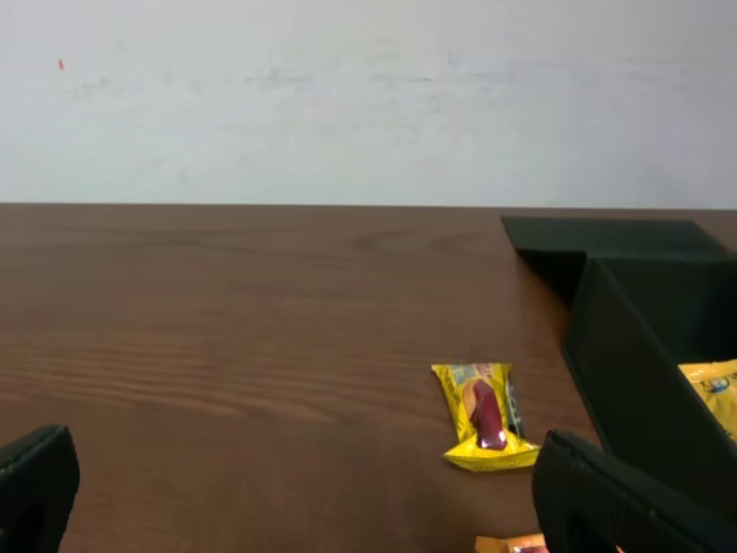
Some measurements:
Input: Give the lateral move that would center the gripper on the yellow packet seen at (493,447).
Options: left: 0.104 metres | right: 0.104 metres
Output: right: 0.104 metres
Input: Tell me the along-axis distance from the gripper's tips to the yellow packet seen at (493,447).
Options: 0.075 metres | 0.131 metres
Output: 0.131 metres
